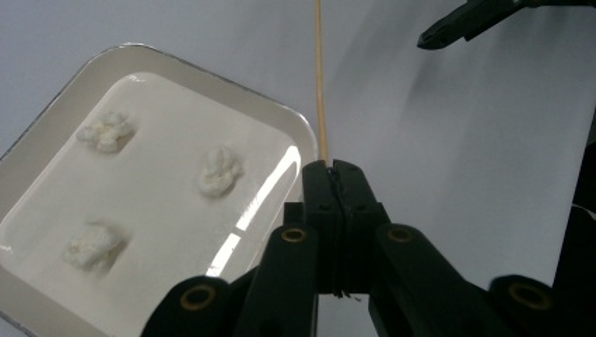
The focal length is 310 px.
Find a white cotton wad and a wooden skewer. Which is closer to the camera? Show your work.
White cotton wad: pixel (222, 170), depth ≈ 16.4 cm
Wooden skewer: pixel (316, 17), depth ≈ 20.6 cm
Depths: 16.4 < 20.6
Answer: white cotton wad
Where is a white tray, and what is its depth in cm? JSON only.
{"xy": [70, 186], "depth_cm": 17.2}
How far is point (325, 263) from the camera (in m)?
0.080
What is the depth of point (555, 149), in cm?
17.4
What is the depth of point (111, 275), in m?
0.157
